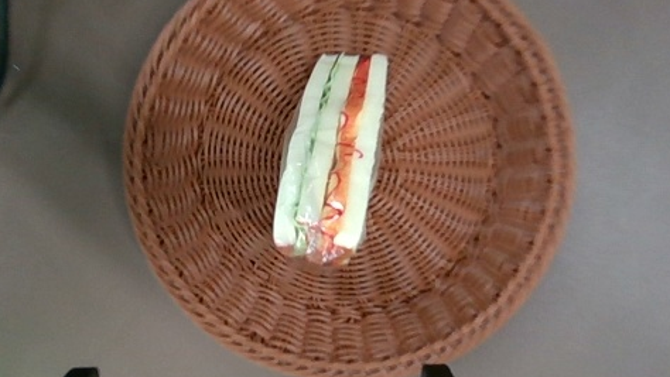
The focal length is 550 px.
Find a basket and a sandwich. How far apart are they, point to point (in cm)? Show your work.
Basket: at (471, 202), depth ≈ 39.5 cm
Sandwich: at (331, 158), depth ≈ 31.5 cm
Offset across the image ≈ 10.4 cm
Depth offset = 39.5 − 31.5 = 8.0 cm
Total distance = √(offset across the image² + depth offset²) = √(10.4² + 8.0²) = 13.1 cm
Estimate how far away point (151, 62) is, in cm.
35.5
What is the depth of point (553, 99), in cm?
34.3
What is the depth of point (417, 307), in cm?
40.1
